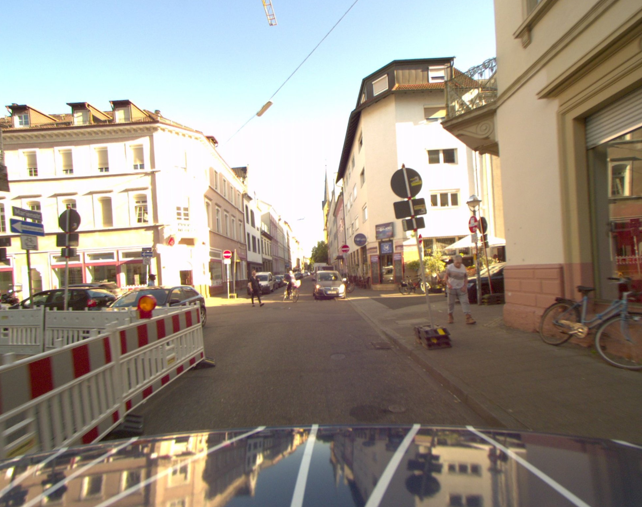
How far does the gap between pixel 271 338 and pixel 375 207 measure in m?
15.5

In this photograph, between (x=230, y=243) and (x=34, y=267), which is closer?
(x=34, y=267)

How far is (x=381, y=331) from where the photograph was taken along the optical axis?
26.5ft

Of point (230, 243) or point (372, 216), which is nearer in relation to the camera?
point (372, 216)

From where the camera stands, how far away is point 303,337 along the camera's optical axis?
759 centimetres

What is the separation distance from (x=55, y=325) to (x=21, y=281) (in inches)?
781

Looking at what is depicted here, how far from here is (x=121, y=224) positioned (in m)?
19.6

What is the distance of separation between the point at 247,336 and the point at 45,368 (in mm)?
5977

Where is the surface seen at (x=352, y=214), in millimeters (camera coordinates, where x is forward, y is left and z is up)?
(31006, -3192, 3876)

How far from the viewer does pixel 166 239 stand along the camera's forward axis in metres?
19.5

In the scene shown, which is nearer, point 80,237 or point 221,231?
point 80,237

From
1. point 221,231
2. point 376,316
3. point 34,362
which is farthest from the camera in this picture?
point 221,231

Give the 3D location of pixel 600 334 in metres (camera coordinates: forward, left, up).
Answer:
(3.98, -3.69, -1.08)

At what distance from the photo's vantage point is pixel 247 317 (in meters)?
11.6

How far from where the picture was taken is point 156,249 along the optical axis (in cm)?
1888

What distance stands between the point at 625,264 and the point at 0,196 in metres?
14.1

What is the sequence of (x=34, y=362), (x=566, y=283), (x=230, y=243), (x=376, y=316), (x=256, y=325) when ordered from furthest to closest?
(x=230, y=243)
(x=376, y=316)
(x=256, y=325)
(x=34, y=362)
(x=566, y=283)

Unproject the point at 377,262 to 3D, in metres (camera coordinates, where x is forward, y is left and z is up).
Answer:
(21.01, -3.89, -0.67)

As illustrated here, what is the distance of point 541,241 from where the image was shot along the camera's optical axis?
5281mm

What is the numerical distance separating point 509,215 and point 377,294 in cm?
1271

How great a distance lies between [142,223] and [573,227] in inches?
858

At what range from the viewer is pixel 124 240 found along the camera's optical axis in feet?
63.9

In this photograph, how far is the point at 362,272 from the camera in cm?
2513
